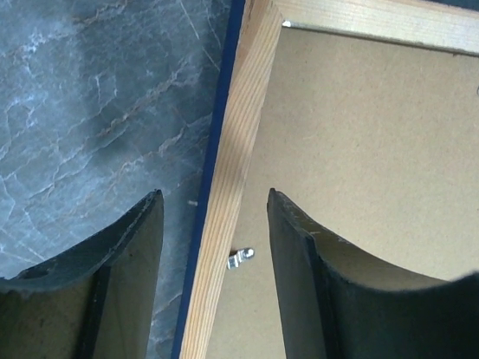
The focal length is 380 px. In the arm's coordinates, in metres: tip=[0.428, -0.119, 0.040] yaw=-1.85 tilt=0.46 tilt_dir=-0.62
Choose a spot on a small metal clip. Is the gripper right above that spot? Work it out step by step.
Small metal clip: at (246, 252)
Where the gripper would land: (210, 179)
Gap right in the image ≈ 0.020 m
Gap up in the image ≈ -0.051 m
Image right, in the arm's axes = (cos(yaw), sin(yaw)) = (cos(-1.85), sin(-1.85)) = (-0.276, -0.961)
Image up, in the arm's axes = (-sin(yaw), cos(yaw)) = (0.961, -0.276)
Move = gap right × image right + gap up × image up = 0.020 × (-0.276, -0.961) + (-0.051) × (0.961, -0.276) = (-0.055, -0.005) m
Target = tip + move = (0.428, -0.119) + (-0.055, -0.005) = (0.373, -0.124) m
Distance to move = √((-0.055)² + (-0.005)²) = 0.055 m
Lined up (within 0.02 m)? 0.055 ≥ 0.02, so no
